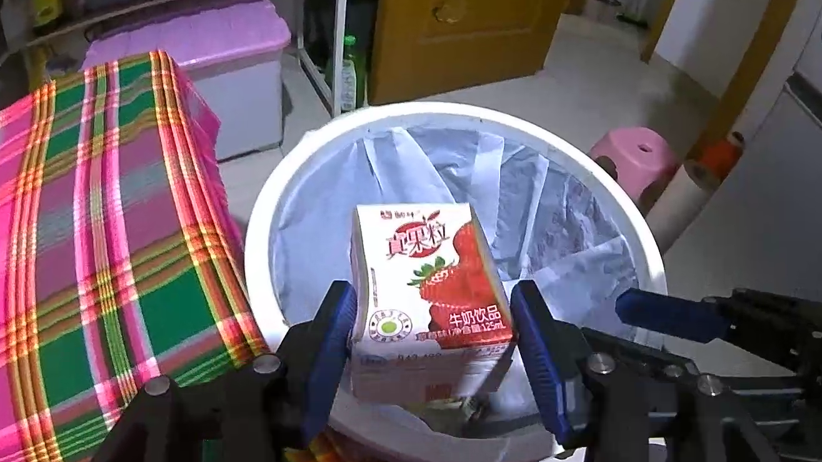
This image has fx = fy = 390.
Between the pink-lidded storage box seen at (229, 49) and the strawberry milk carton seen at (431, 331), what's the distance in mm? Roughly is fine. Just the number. 796
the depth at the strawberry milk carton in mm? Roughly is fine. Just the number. 106
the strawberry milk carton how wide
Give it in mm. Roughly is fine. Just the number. 45
